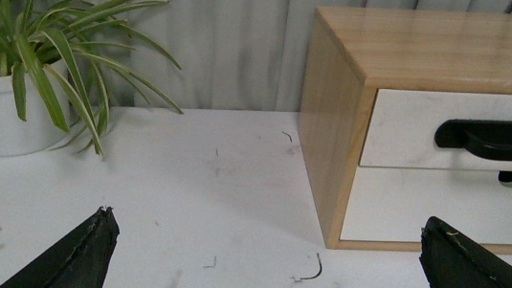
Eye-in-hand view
The distance from the fingertips to the potted spider plant near (13,70) is 0.440 m.
The drawer near (406,122) is located 0.281 m from the end effector's fingertips.
